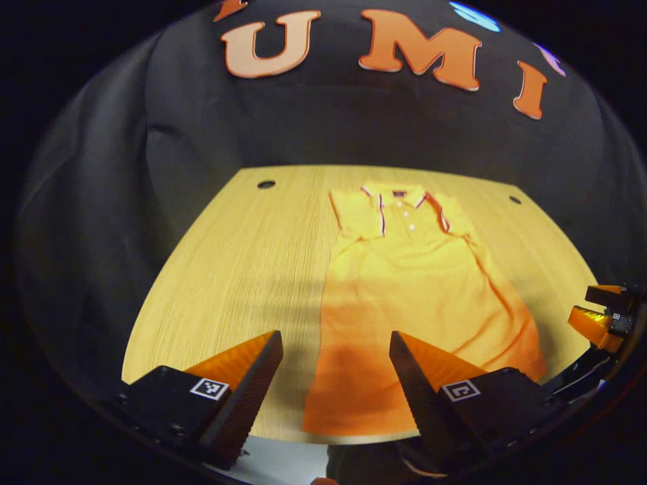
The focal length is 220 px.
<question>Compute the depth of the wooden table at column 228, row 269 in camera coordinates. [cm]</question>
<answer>27.6 centimetres</answer>
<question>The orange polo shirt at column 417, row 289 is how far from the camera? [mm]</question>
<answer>240 millimetres</answer>
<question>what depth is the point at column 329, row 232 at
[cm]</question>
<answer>33.2 centimetres</answer>
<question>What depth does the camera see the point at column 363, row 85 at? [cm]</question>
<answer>44.6 centimetres</answer>
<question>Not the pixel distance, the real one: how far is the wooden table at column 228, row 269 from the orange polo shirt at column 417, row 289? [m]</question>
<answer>0.250 metres</answer>
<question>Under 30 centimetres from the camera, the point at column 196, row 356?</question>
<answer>yes</answer>
